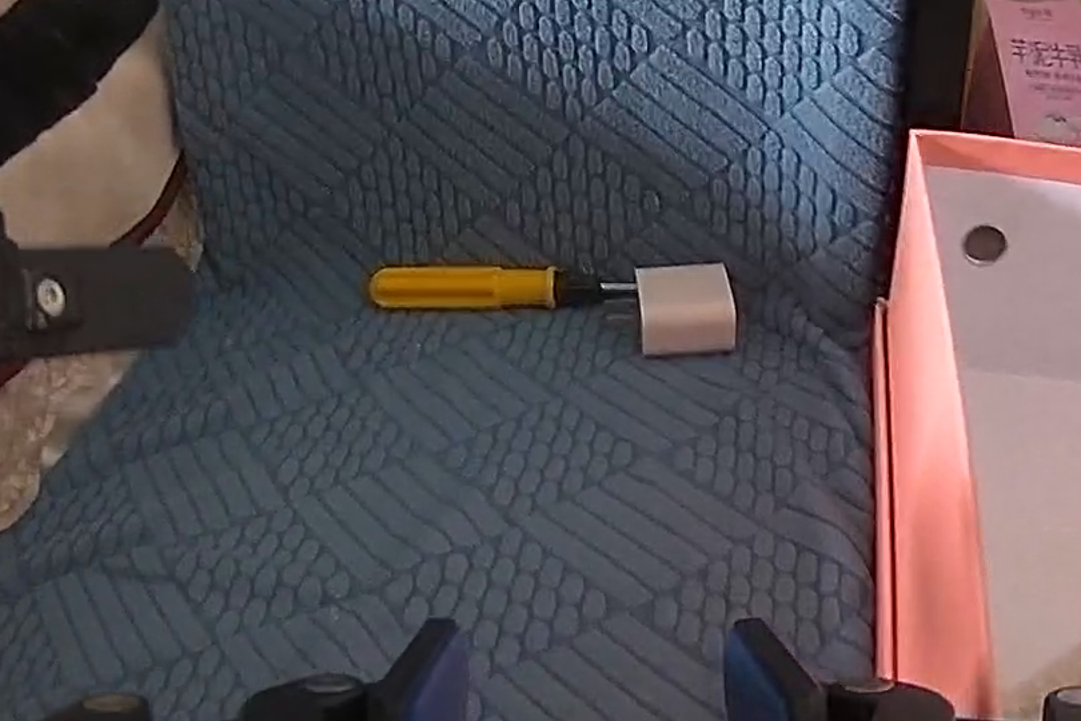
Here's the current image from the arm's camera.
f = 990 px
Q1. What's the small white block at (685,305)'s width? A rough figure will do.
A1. 4 cm

